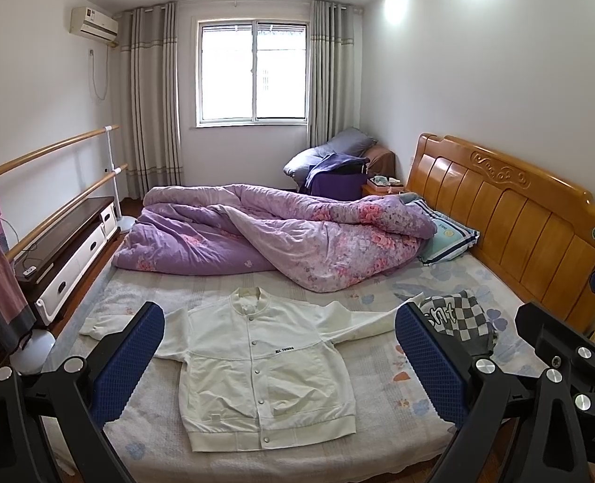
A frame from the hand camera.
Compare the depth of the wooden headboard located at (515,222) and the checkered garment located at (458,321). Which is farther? the wooden headboard
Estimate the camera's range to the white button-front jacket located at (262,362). 839 mm
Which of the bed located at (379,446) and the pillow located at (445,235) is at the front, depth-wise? the bed
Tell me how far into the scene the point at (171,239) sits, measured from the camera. 1321 mm
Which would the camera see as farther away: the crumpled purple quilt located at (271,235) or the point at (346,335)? the crumpled purple quilt located at (271,235)
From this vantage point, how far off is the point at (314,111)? 3138 mm
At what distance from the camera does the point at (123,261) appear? 1177 mm
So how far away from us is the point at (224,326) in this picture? 961 mm
